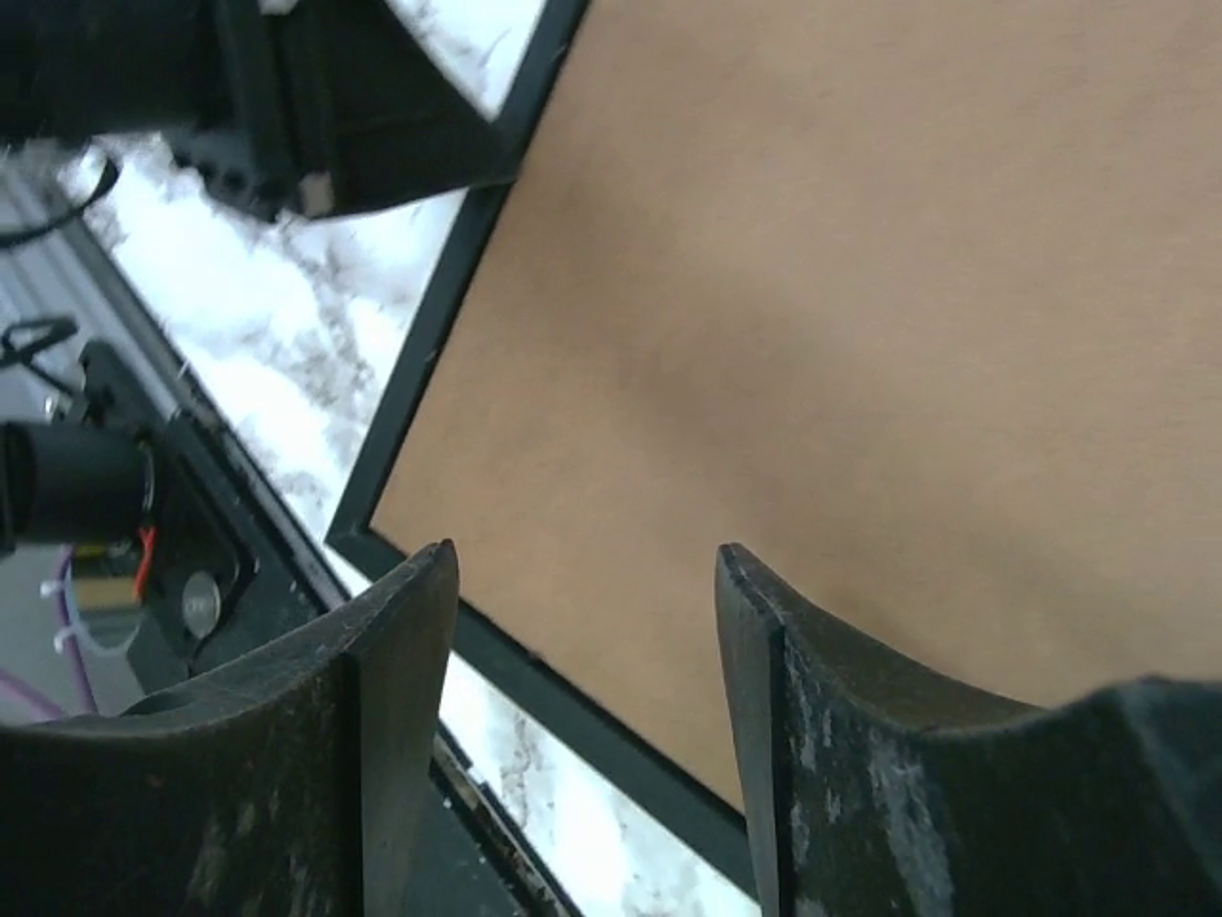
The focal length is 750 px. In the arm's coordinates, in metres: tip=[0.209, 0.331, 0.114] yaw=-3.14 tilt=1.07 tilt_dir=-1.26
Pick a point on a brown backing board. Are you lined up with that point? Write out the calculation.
Brown backing board: at (846, 287)
Spot straight below the gripper: (748, 557)
Gap right in the image ≈ 0.035 m
Gap up in the image ≈ 0.077 m
Image right, in the arm's axes = (cos(yaw), sin(yaw)) = (cos(-3.14), sin(-3.14)) = (-1.000, -0.002)
Image up, in the arm's axes = (-sin(yaw), cos(yaw)) = (0.002, -1.000)
Move = gap right × image right + gap up × image up = 0.035 × (-1.000, -0.002) + 0.077 × (0.002, -1.000) = (-0.035, -0.077) m
Target = tip + move = (0.209, 0.331) + (-0.035, -0.077) = (0.174, 0.254) m
Length of the move = √((-0.035)² + (-0.077)²) = 0.085 m
Lined up (within 0.02 m)? 0.085 ≥ 0.02, so no
